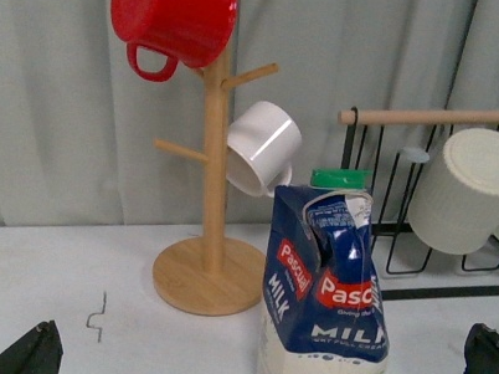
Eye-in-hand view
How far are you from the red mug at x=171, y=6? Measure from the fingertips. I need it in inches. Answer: approximately 11.3 inches
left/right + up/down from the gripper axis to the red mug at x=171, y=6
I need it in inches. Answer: 1.3 inches left; 1.1 inches up
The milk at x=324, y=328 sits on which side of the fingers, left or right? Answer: right
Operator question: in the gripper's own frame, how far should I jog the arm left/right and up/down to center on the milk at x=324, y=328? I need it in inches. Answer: 2.2 inches right; 4.6 inches down
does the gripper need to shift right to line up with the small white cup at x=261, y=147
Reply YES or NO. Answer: YES
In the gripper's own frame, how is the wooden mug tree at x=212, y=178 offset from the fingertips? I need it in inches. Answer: 0.2 inches left; 4.8 inches down; 13.1 inches forward
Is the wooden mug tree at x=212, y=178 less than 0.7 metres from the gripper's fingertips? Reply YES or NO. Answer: YES
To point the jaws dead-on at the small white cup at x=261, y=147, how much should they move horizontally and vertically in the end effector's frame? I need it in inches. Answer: 1.6 inches right; 3.8 inches down
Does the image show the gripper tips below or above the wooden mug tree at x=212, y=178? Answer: below
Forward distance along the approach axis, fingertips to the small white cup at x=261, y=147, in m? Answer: approximately 0.348 metres
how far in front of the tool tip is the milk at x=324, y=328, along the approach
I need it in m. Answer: approximately 0.128 metres
